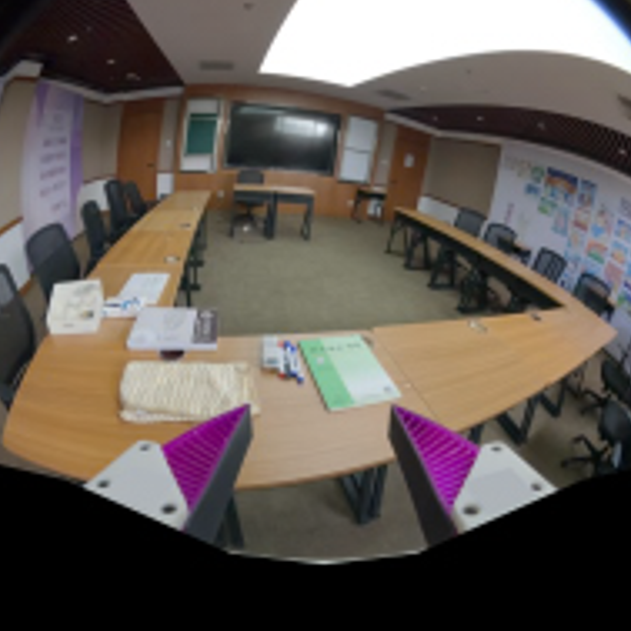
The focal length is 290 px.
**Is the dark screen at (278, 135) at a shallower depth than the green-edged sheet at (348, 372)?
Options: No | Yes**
No

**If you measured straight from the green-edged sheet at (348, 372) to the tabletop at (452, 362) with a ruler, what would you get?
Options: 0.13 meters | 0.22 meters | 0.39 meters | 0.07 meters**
0.39 meters

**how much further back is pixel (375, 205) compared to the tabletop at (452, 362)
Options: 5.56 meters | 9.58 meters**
5.56 meters

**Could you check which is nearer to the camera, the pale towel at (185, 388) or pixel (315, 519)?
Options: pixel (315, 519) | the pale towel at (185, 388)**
the pale towel at (185, 388)

